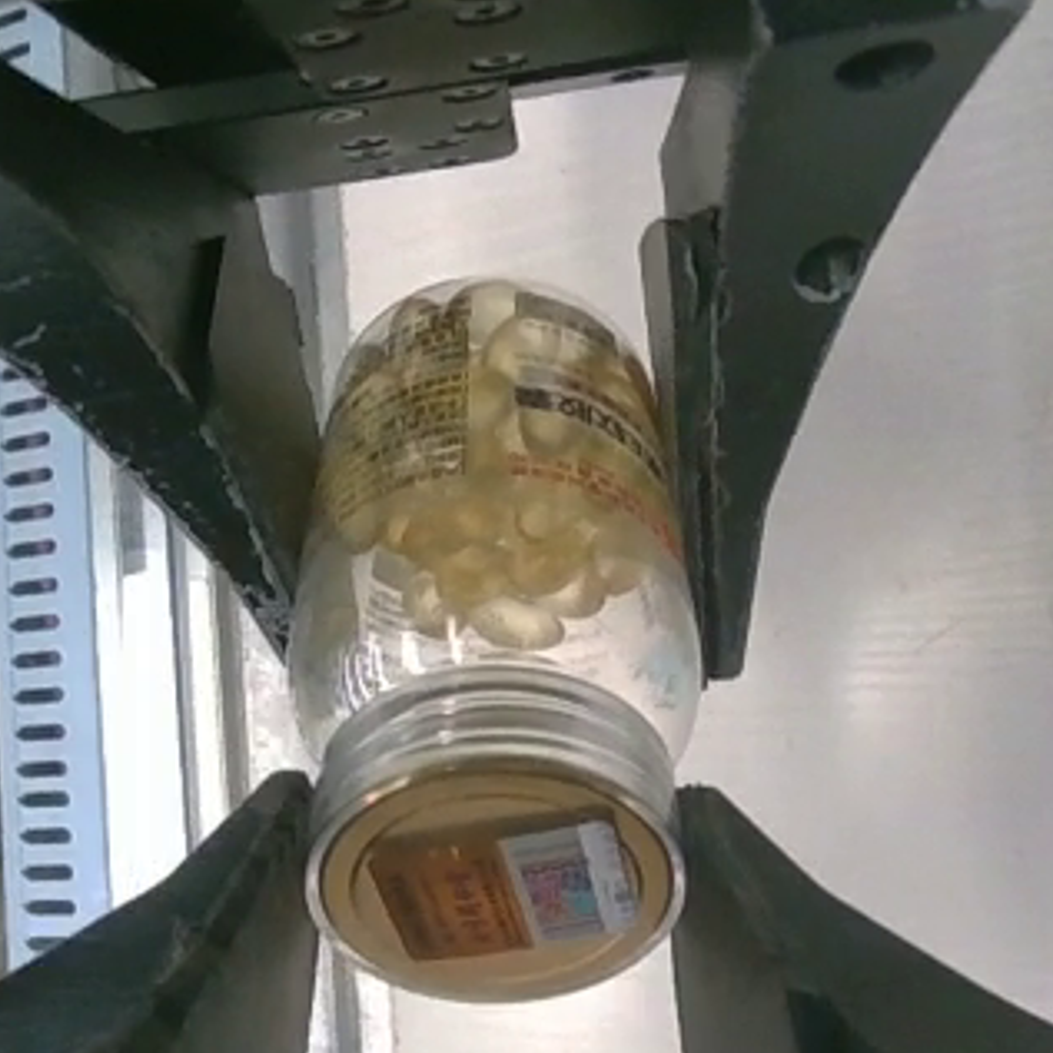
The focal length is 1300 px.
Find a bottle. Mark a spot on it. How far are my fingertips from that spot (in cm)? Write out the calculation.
Where the fingertips would meet: pixel (500, 810), depth ≈ 14.9 cm
Bottle: pixel (496, 646), depth ≈ 13.6 cm
Ahead = object depth - fingertip depth = 13.6 - 14.9 = -1.3 cm
Right of the fingertips ≈ 0.0 cm
Down from the fingertips ≈ -1.9 cm
Straight-line distance = √(ahead² + right² + down²) = √((-1.3)² + 0.0² + (-1.9)²) = 2.3 cm
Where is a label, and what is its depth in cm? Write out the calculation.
Position in the image: (466, 895)
Edge pixels: (385, 907), (625, 870)
Size in the image = √((625 - 385)² + (907 - 870)²) = 243 px
Actual size ≈ 2.5 cm
Distance = focal length × actual size / size in the image = 1300 × 2.5 / 243 = 13.4 cm
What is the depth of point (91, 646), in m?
0.381
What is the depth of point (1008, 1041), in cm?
7.6
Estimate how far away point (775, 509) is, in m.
0.313
